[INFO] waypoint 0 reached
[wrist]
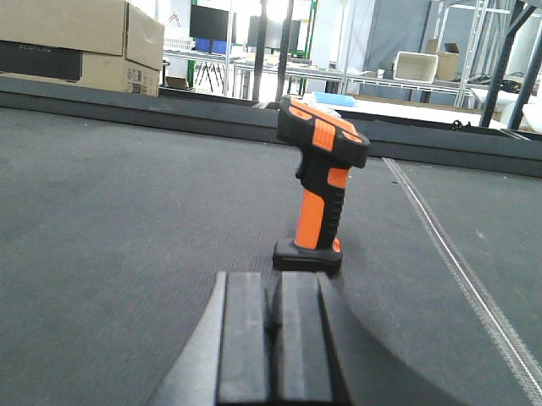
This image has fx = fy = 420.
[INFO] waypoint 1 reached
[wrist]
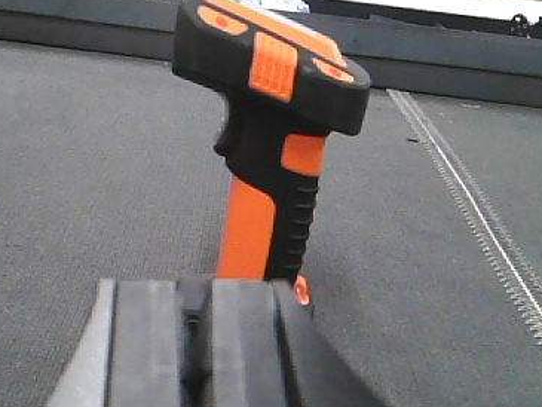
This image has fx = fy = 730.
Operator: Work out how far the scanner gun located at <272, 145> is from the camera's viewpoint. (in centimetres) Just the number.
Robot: 34.9
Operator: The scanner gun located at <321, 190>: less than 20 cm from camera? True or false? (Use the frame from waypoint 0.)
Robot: false
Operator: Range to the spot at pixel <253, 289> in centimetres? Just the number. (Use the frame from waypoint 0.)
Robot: 10.5
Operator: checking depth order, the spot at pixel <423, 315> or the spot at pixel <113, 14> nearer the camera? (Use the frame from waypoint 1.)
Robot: spot at pixel <423, 315>
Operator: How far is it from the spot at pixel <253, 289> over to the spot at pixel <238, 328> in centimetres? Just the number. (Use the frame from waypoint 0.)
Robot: 1.4
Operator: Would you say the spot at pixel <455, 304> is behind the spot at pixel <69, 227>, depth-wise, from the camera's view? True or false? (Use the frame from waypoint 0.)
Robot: false
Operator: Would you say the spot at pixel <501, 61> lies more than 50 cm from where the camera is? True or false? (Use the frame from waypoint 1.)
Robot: true
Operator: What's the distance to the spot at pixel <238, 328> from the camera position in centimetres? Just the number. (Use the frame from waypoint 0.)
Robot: 9.3
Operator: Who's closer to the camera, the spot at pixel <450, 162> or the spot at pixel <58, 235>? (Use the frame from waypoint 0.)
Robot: spot at pixel <58, 235>
